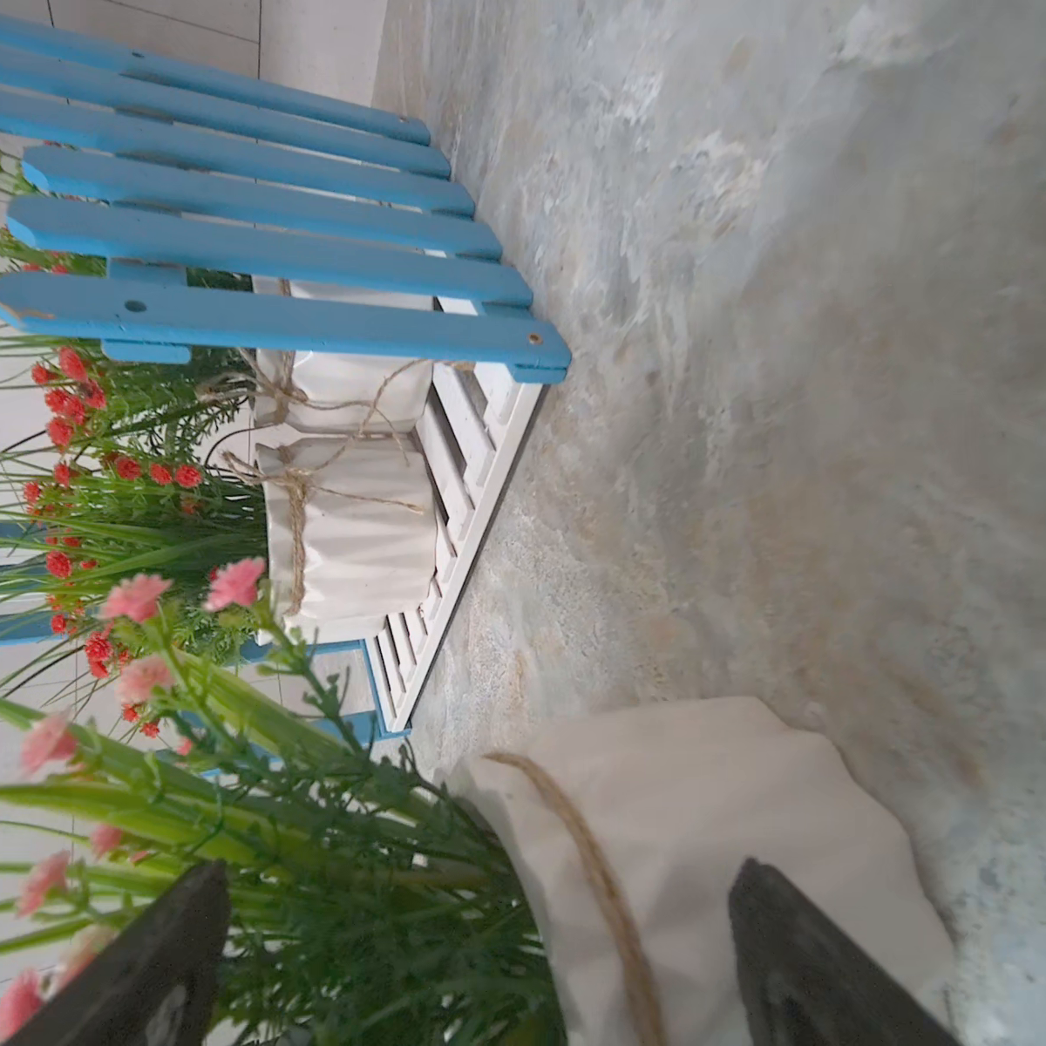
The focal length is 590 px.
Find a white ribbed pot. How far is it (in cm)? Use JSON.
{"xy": [368, 520], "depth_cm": 28.3}
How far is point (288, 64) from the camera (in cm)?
41.7
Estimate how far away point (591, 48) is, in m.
0.194
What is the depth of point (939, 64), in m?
0.107
